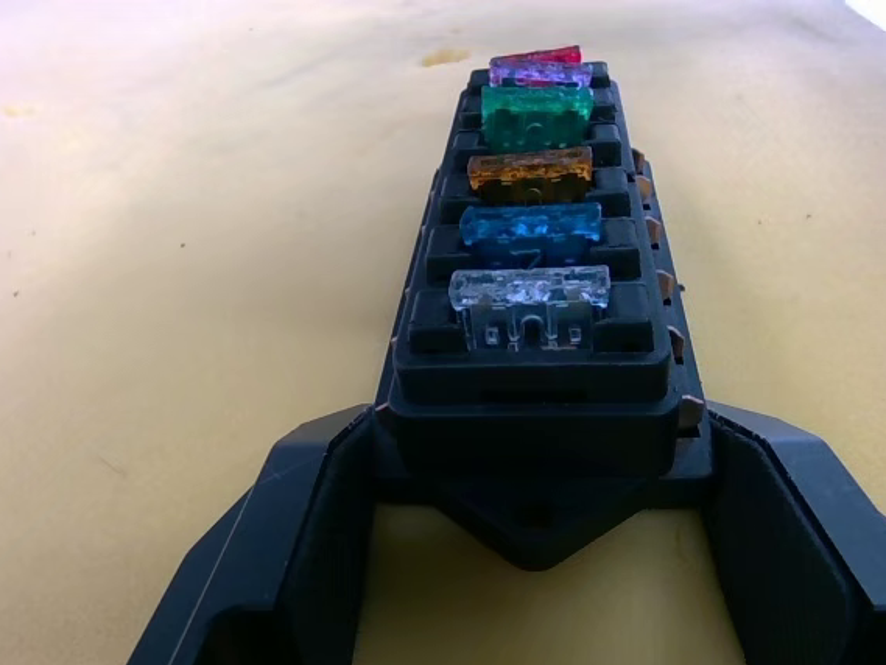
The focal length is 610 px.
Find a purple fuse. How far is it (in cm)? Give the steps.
Pixel: (531, 73)
Endpoints: (489, 73), (590, 73)
Span in the image = 590 − 489 = 101 px
Actual span ≈ 2.2 cm
Depth = focal length × actual span / span in the image = 610 × 2.2 / 101 = 13.3 cm
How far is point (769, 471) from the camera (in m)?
0.070
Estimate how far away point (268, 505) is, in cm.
6.6
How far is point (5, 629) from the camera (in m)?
0.084
